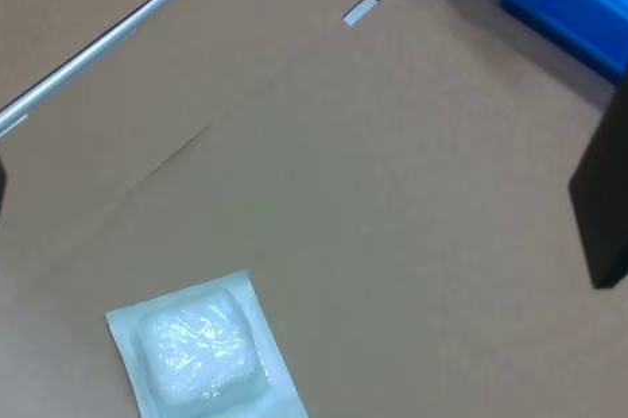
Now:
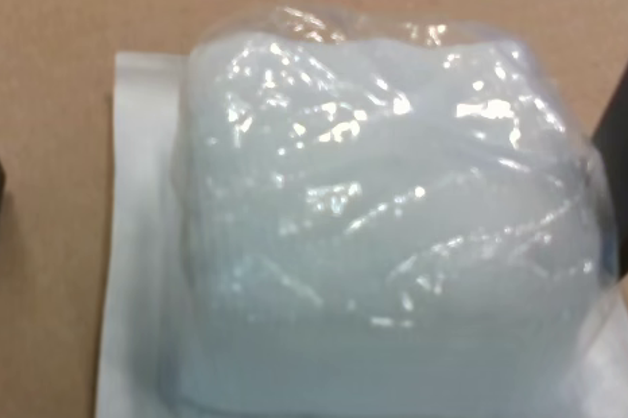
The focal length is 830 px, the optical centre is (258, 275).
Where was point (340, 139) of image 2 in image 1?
[186, 353]
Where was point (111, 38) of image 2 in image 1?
[96, 298]
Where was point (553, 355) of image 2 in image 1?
[254, 383]
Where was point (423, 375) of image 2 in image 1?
[224, 400]
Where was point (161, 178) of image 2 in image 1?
[135, 352]
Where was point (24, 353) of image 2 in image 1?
out of view
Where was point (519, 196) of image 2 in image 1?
[233, 354]
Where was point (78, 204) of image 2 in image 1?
[114, 368]
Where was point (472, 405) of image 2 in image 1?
[239, 398]
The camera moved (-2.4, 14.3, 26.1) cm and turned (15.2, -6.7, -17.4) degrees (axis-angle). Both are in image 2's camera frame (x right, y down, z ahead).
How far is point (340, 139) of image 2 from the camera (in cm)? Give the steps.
In image 1: (186, 353)
Lens distortion: small
With the camera's turn undone = (186, 353) rotated by (-15.2, 6.7, 17.4) degrees = (225, 570)
Disparity in y = 570 − 139 = 431 px
Pixels from centre = 570 − 275 = 295 px
Depth = (focal length × move down − pixels from centre × move ahead) / disparity = (830 × 14.3 − 295 × 26.1) / 431 = (11869 − 7699.5) / 431 = 4169.5 / 431 = 9.7 cm
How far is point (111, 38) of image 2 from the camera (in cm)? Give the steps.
In image 1: (96, 298)
Lens distortion: small
With the camera's turn undone = (96, 298) rotated by (-15.2, 6.7, 17.4) degrees = (157, 483)
Disparity in y = 483 − 38 = 445 px
Pixels from centre = 483 − 275 = 208 px
Depth = (focal length × move down − pixels from centre × move ahead) / disparity = (830 × 14.3 − 208 × 26.1) / 445 = (11869 − 5428.8) / 445 = 6440.2 / 445 = 14.5 cm
